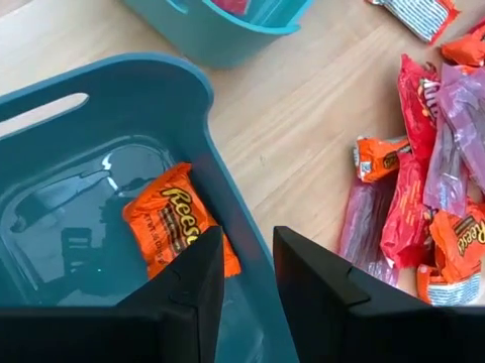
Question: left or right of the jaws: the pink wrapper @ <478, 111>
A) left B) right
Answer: B)

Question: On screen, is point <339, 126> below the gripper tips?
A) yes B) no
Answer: B)

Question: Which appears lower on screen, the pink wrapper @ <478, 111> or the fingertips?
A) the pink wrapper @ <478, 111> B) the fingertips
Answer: B)

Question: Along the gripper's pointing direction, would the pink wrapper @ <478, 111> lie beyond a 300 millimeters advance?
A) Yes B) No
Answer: B)

